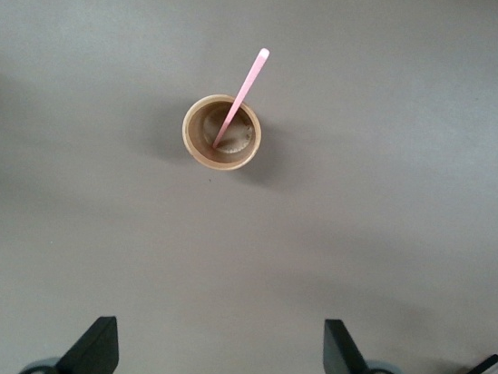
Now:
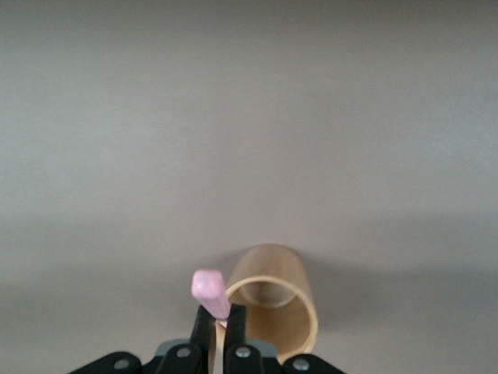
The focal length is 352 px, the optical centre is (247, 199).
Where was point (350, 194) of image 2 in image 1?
[310, 81]
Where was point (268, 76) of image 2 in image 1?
out of view
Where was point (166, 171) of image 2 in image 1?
[169, 14]
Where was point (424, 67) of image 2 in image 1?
out of view
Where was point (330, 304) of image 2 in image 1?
[268, 164]
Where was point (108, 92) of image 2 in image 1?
out of view
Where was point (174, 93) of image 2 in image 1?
out of view
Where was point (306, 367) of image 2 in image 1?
on the gripper
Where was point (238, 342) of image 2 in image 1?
on the gripper
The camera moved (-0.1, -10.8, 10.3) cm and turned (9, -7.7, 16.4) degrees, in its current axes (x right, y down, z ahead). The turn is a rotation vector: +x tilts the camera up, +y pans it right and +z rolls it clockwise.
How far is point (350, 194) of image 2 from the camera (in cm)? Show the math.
Same point in image 1: (310, 81)
Lens distortion: small
Corrected for the turn = (310, 81) rotated by (-9, 7.7, -16.4) degrees = (328, 118)
Parallax in y = 118 − 194 = -76 px
Pixels from centre = 118 − 199 = -81 px
Depth = (focal length × move down − pixels from centre × move ahead) / parallax = (352 × (-10.8) − (-81) × 10.3) / (-76) = (-3801.6 − (-834.3)) / (-76) = -2967.3 / (-76) = 39.0 cm
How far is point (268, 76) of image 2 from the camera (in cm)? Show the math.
Same point in image 1: out of view, so can't triangulate
Depth by eye ≈ 38.2 cm
